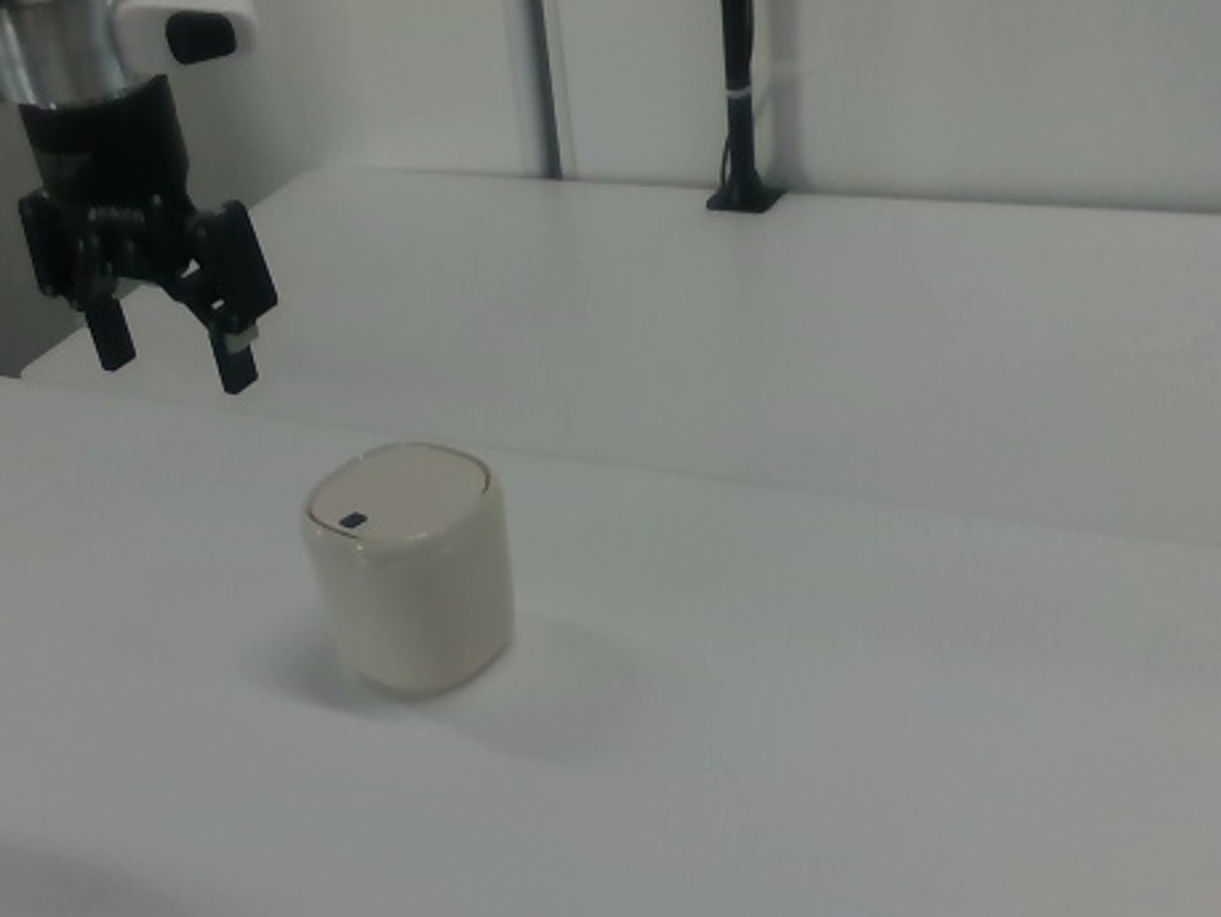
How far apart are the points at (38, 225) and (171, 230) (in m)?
0.10
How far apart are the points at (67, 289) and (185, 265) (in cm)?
9.1
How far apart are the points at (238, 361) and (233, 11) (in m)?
0.18
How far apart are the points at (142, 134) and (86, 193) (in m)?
0.04
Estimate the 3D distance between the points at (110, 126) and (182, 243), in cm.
7.0
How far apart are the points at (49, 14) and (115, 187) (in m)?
0.09
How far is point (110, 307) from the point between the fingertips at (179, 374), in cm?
5.5
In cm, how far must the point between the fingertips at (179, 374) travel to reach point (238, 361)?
5.9
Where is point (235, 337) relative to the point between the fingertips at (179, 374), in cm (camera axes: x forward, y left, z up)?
-5.0, -4.0, 1.5
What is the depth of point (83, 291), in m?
0.88
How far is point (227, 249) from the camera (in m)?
0.81
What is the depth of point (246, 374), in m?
0.86
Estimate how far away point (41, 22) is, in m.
0.75
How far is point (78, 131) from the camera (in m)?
0.78
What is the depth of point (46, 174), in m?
0.81
